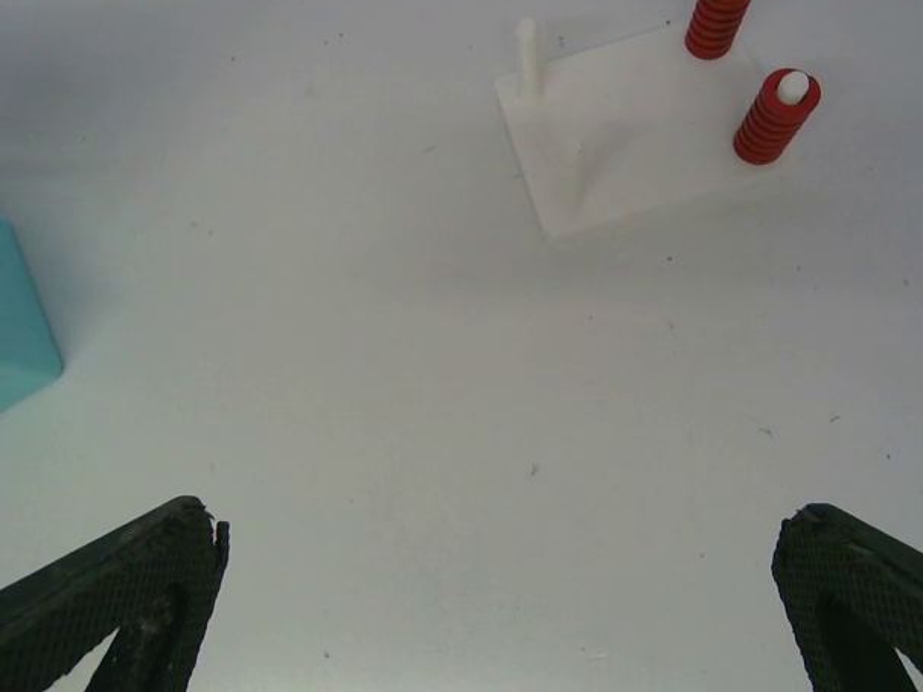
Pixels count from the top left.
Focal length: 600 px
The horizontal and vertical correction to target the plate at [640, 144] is 9.3 cm right and 1.1 cm up.
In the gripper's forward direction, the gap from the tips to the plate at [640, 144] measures 31.2 cm.
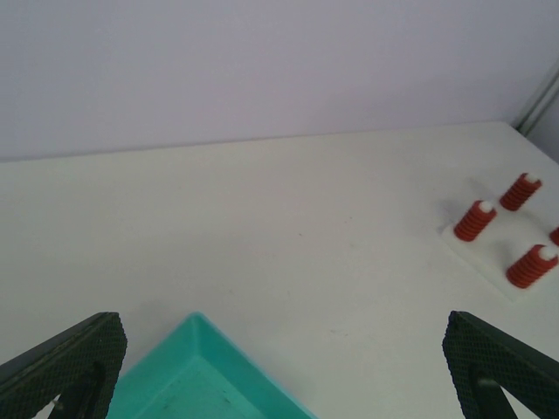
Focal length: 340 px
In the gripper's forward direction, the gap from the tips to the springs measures 30.9 cm.
